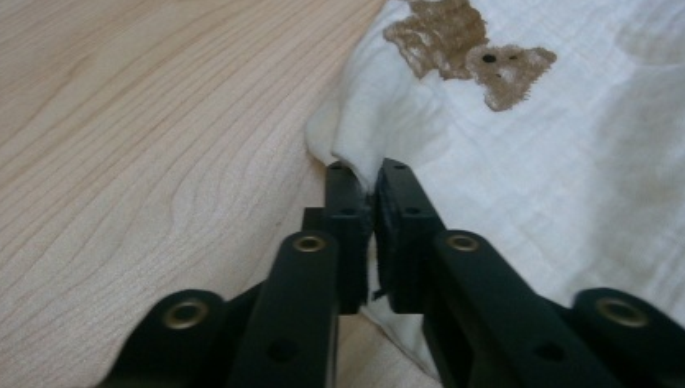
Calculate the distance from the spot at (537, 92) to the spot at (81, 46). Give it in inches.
7.3 inches

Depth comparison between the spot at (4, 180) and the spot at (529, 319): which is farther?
the spot at (4, 180)

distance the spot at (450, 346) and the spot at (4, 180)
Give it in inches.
6.0 inches

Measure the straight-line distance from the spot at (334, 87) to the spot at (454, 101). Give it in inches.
1.9 inches

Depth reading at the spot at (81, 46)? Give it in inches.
5.6 inches

